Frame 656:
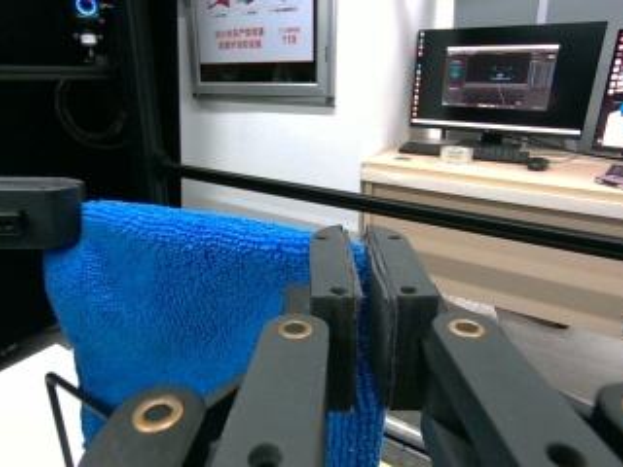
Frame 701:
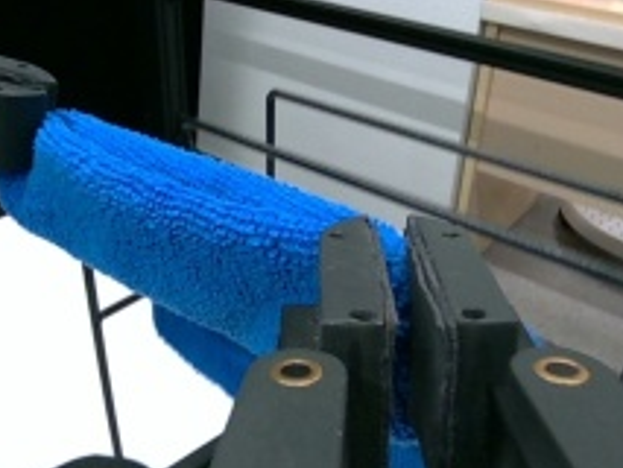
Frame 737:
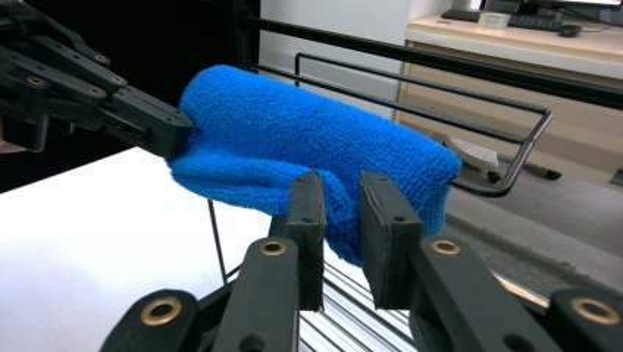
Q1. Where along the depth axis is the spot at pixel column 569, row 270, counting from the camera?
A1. 1.19 m

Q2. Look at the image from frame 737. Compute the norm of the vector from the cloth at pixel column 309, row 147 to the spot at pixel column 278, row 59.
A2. 1.77 m

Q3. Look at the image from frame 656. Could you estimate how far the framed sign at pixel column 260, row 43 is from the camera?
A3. 1.46 m

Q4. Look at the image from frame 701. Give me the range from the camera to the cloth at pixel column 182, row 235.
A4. 0.13 m

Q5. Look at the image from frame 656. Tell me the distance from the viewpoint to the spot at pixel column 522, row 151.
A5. 1.55 m

